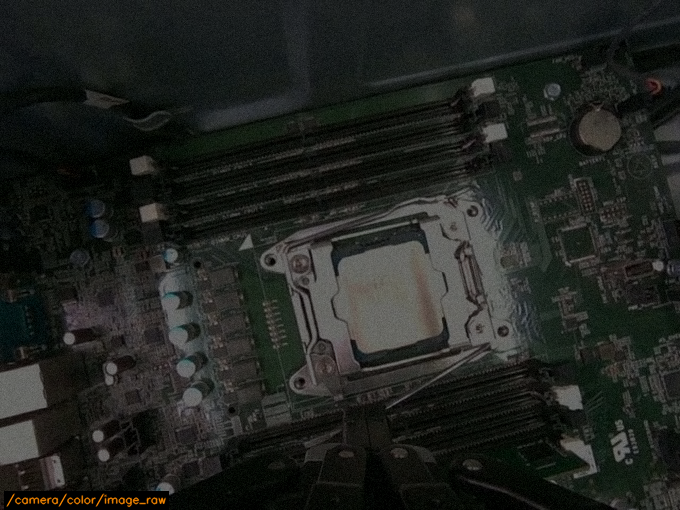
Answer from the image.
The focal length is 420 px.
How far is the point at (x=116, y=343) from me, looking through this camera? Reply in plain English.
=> The camera is 183 millimetres from the point at (x=116, y=343).
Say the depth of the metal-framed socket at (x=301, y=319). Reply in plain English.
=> Looks like 184 millimetres.
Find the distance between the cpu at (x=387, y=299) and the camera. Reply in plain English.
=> It's about 182 millimetres away.
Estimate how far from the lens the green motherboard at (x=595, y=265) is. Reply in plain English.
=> I'd say 194 millimetres.
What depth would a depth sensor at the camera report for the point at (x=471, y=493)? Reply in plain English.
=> 99 millimetres or so.
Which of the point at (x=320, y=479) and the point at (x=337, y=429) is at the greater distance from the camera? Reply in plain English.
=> The point at (x=337, y=429) is farther.
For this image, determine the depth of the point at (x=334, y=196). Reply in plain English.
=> Roughly 188 millimetres from the viewpoint.
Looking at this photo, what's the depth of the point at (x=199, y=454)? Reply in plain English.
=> Looks like 184 millimetres.
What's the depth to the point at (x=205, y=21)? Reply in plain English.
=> 122 millimetres from the camera.
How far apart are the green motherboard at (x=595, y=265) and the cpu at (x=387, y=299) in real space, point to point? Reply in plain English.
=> approx 100 millimetres
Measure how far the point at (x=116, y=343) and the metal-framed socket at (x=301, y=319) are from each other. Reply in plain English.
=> About 82 millimetres apart.
